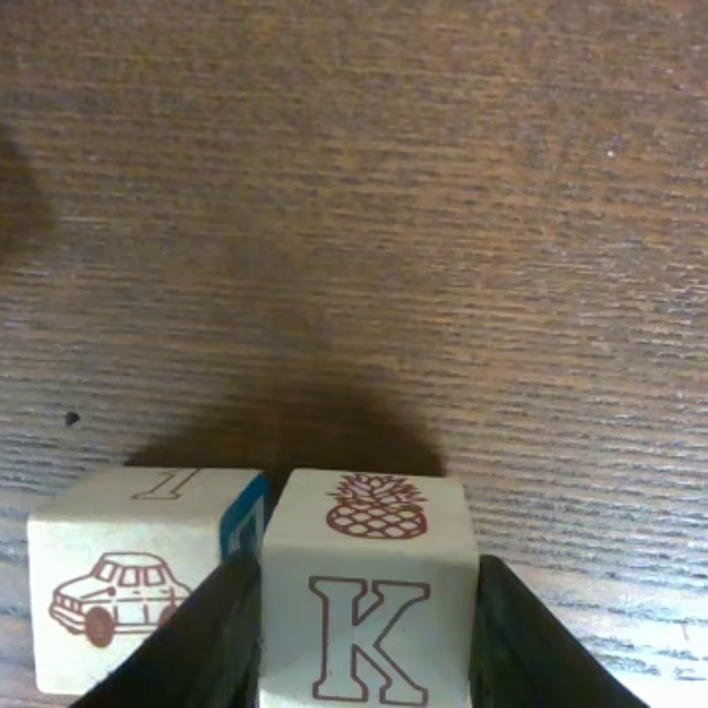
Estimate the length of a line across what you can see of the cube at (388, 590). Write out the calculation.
True size ≈ 2.9 cm
Opposite edges: (264, 588), (474, 592)
Size in pixels = √((474 - 264)² + (592 - 588)²) = 210 px
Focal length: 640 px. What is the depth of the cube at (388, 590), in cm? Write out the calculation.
Distance = focal length · true size / size in pixels = 640 · 2.9 / 210 = 8.8 cm
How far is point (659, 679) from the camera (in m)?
0.12
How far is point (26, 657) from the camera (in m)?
0.13
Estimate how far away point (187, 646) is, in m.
0.07
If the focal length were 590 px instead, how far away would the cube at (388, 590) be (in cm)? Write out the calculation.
Distance = focal length · true size / size in pixels = 590 · 2.9 / 210 = 8.1 cm
